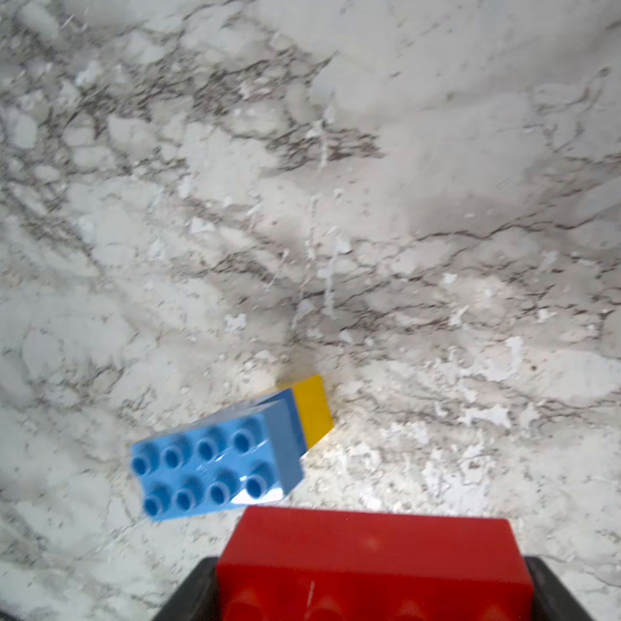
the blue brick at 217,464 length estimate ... 66mm
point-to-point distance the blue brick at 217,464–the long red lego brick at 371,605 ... 92mm
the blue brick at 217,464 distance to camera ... 159mm
